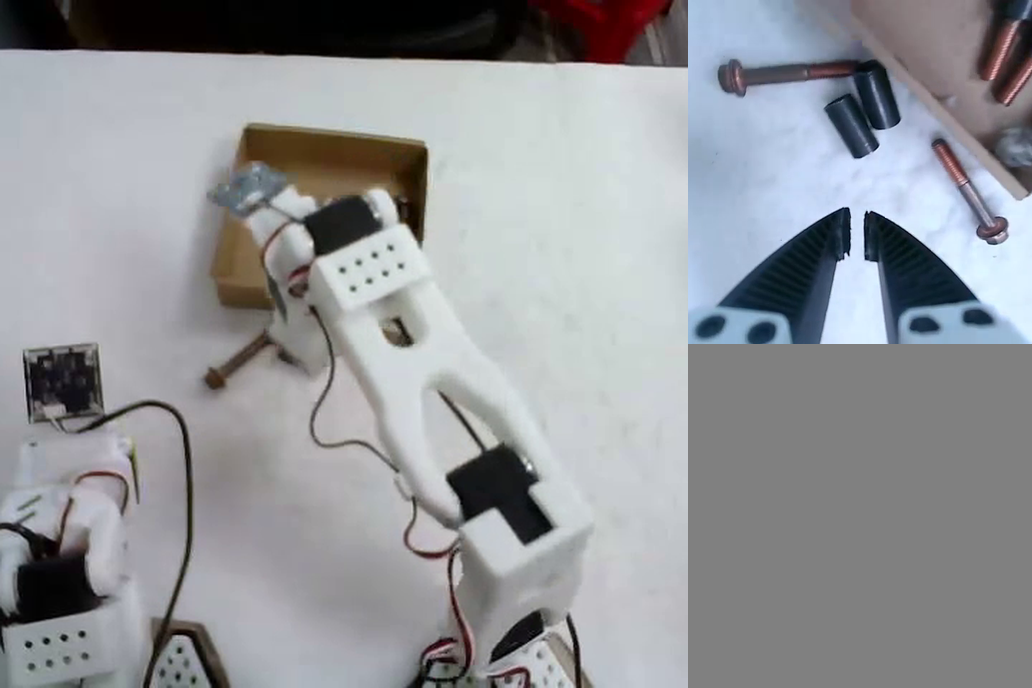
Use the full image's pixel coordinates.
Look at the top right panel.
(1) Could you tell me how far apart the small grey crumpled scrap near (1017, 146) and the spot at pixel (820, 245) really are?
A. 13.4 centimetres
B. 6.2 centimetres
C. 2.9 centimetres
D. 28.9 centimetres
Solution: A
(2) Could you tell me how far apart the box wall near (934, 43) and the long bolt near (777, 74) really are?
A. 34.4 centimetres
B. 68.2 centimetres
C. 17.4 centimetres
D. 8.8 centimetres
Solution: D
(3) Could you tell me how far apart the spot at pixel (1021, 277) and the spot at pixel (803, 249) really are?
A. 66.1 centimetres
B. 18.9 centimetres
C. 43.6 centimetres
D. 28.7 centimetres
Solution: B
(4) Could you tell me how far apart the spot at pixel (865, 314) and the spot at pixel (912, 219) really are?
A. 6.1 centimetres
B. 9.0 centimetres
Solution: B
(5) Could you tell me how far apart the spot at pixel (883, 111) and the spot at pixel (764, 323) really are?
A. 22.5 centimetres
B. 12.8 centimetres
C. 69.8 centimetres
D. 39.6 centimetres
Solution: B
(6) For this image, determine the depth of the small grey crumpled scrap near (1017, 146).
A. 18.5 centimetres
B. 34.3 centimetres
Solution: A
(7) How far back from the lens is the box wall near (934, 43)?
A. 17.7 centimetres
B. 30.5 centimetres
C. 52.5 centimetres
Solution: A
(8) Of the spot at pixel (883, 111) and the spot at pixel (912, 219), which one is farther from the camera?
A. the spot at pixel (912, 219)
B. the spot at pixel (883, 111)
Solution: A
